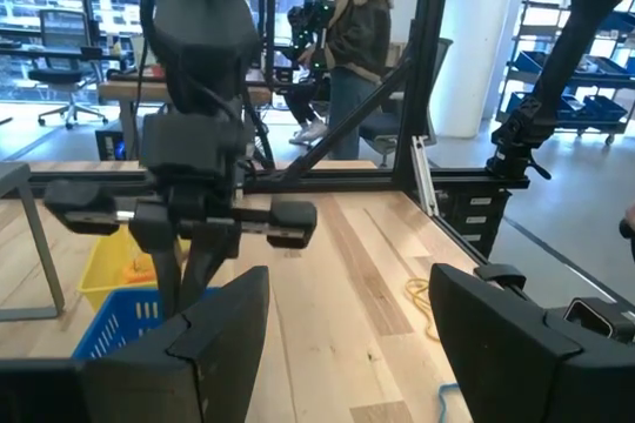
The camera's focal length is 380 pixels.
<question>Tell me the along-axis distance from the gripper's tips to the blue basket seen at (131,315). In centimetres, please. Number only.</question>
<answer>18.1</answer>
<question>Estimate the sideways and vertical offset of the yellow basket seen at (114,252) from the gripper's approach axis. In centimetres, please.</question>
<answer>23.7 left, then 12.5 down</answer>
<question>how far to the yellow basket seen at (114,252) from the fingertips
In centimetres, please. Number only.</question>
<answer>38.7</answer>
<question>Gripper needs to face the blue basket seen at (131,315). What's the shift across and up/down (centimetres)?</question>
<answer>17.4 left, then 13.8 down</answer>
